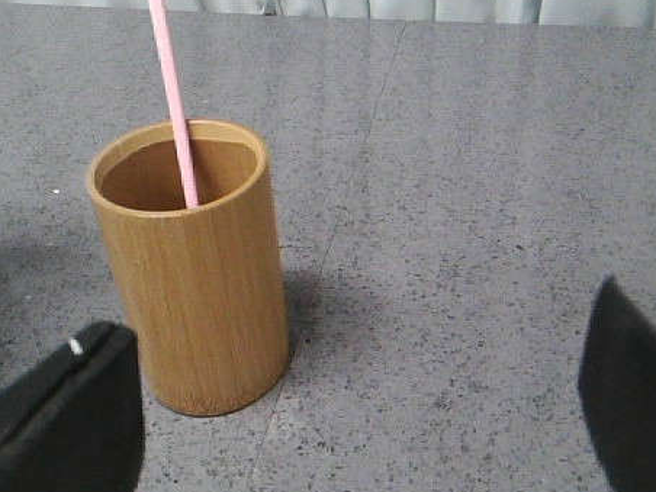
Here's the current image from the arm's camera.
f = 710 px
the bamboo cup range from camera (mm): 314
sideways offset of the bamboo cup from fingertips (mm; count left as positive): +68
